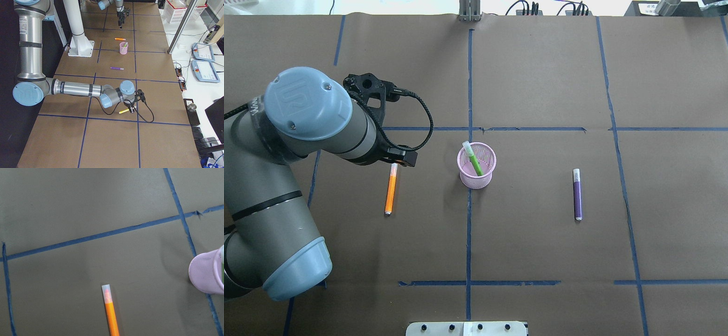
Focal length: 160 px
Depth reading at the surface at <157, 318>?
32.2 centimetres
Measure how far the surface at <170, 249> and the surface at <161, 188> are from each other.
14.4 centimetres
What distance is there between the table located at <70, 202> and the surface at <165, 310>?
31.1 centimetres
How far does the table located at <70, 202> lie from the point of view of this shot?
37.5 centimetres
Give me the depth of the surface at <79, 309>.
33.2 centimetres
